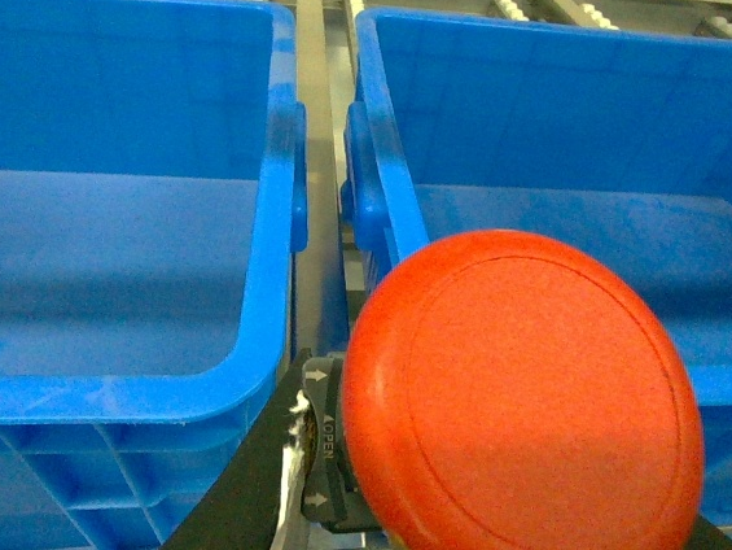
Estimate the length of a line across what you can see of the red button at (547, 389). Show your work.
Real size ≈ 4.3 cm
Opposite edges: (342, 389), (692, 389)
Size in pixels = 692 - 342 = 350 px
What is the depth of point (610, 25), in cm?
94.3
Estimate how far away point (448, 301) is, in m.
0.068
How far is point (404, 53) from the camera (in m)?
0.402
